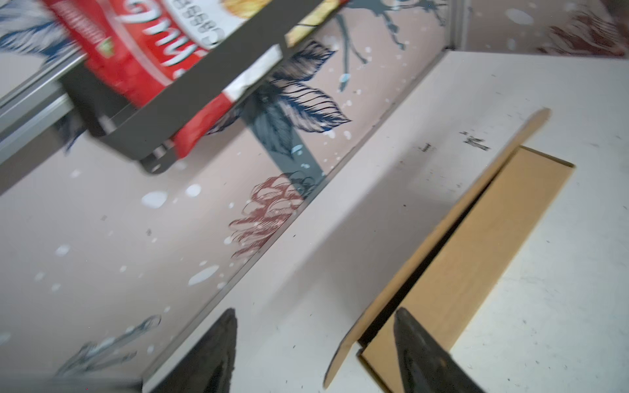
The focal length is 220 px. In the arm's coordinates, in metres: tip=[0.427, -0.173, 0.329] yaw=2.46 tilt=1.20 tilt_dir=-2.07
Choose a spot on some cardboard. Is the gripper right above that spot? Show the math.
Cardboard: at (444, 299)
Spot straight below the gripper: (379, 356)
Offset right in the picture ≈ 0.068 m
Offset up in the picture ≈ 0.038 m
Picture right, in the arm's axes = (cos(yaw), sin(yaw)) = (cos(2.46), sin(2.46)) = (-0.777, 0.630)
Picture up, in the arm's axes = (-sin(yaw), cos(yaw)) = (-0.630, -0.777)
Move = offset right · picture right + offset up · picture up = 0.068 · (-0.777, 0.630) + 0.038 · (-0.630, -0.777) = (-0.077, 0.013) m
Target = tip + move = (0.427, -0.173) + (-0.077, 0.013) = (0.350, -0.160) m
Distance to move = √((-0.077)² + 0.013²) = 0.078 m
Lined up (within 0.02 m)? 0.078 ≥ 0.02, so no
